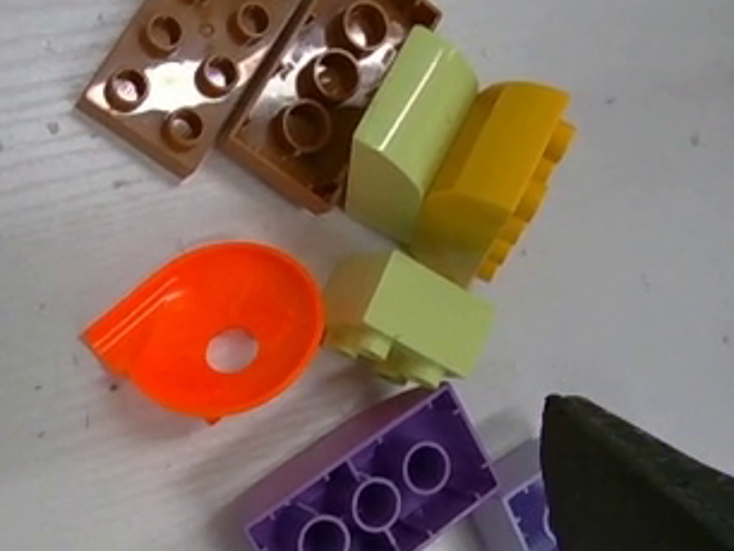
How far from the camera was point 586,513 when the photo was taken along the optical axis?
0.13 meters

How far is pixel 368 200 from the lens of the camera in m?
0.23

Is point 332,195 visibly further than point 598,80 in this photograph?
No

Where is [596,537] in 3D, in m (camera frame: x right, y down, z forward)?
(0.030, 0.035, 0.126)

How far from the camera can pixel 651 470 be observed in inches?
4.32

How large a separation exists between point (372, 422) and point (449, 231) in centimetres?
5.1

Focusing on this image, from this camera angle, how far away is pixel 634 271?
0.956 ft

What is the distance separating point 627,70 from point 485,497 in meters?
0.14

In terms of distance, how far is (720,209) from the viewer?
0.31 m

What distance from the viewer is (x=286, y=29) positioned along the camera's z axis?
9.39 inches

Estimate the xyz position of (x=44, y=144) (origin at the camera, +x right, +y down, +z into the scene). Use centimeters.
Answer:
(-7.6, -3.1, 21.6)

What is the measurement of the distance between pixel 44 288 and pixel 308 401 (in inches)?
2.84

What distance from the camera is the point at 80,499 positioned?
214 millimetres

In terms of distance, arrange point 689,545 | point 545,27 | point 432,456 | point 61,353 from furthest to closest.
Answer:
point 545,27 > point 432,456 > point 61,353 > point 689,545

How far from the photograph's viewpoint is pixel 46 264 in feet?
0.70

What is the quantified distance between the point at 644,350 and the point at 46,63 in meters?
0.19

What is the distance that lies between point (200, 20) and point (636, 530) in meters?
0.16

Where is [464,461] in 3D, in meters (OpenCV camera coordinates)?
(0.024, 0.047, 0.238)

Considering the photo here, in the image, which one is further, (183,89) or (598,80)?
(598,80)

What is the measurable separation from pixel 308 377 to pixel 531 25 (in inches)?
4.86

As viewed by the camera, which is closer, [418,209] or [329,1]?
[418,209]

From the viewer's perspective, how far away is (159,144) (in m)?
0.22

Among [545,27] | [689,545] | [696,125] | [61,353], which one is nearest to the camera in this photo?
[689,545]
